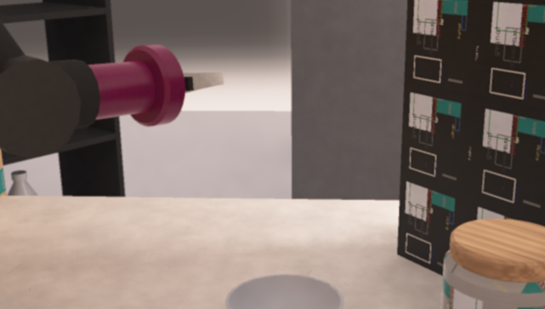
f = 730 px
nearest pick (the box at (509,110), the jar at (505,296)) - the jar
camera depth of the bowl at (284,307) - 70.8 cm
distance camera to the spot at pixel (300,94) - 277.8 cm
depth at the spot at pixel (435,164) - 76.5 cm
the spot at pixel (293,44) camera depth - 272.7 cm
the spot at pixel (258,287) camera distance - 71.2 cm
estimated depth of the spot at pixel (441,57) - 73.4 cm
